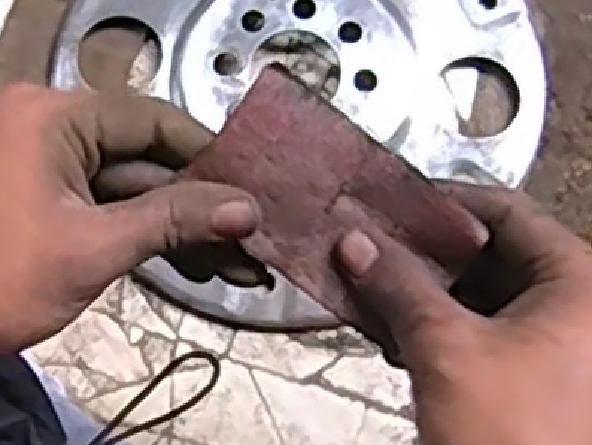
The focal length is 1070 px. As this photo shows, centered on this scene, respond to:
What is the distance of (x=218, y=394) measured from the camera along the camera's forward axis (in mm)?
552

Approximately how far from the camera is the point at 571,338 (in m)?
0.324

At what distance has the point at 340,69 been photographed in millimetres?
584

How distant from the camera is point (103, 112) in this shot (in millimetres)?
350

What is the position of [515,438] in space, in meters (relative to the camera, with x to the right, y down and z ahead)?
(0.063, 0.061, 0.312)

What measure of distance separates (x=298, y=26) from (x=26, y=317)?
29.8cm

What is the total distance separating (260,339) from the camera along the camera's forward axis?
1.843 ft

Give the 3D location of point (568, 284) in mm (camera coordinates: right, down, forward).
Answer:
(86, 19, 340)

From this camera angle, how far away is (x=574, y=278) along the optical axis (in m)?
0.341

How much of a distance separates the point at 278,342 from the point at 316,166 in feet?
0.678

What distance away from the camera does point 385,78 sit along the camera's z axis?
58.2 centimetres

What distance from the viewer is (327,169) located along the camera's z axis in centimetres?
37.5

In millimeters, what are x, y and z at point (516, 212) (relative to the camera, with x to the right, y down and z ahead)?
(75, -4, 365)

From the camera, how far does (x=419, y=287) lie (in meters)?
0.352
